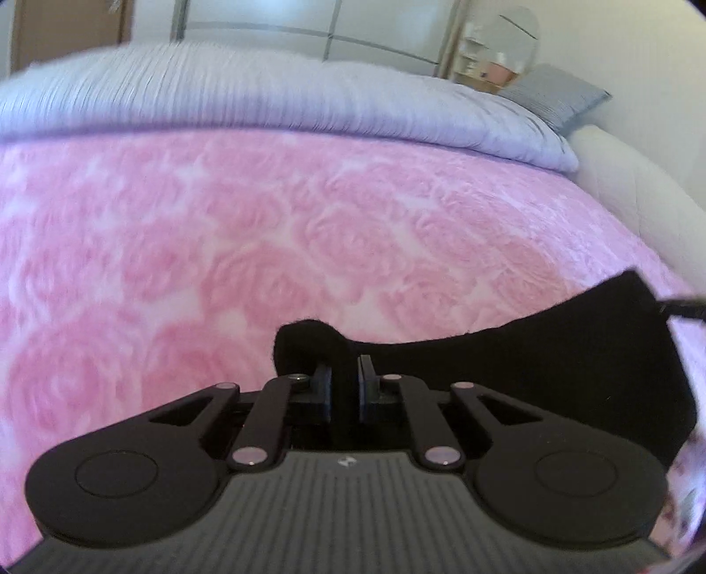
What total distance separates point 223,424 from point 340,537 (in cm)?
4.8

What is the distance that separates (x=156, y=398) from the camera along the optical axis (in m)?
0.184

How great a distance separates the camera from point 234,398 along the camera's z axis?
8.7 centimetres

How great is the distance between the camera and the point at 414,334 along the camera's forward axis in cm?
29.1

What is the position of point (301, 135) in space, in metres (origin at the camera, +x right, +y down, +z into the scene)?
(-0.095, -0.300, 0.628)

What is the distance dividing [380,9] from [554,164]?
1.497 metres

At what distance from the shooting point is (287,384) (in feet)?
0.320

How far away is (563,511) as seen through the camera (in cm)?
3.7

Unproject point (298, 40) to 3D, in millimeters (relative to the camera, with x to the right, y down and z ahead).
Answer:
(-293, -1433, 1571)

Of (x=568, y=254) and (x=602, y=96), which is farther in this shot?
(x=602, y=96)

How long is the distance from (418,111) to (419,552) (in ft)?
2.833

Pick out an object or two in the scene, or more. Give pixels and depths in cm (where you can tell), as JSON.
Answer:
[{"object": "black garment", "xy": [551, 366]}, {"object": "pink rose-patterned blanket", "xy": [220, 229], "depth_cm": 34.2}]

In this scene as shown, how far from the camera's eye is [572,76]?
0.980m

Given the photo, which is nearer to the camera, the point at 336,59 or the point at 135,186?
the point at 135,186

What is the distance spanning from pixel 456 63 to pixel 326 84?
66.70 inches

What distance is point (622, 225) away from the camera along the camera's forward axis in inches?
33.34

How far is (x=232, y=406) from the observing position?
84mm

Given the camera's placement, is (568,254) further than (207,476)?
Yes
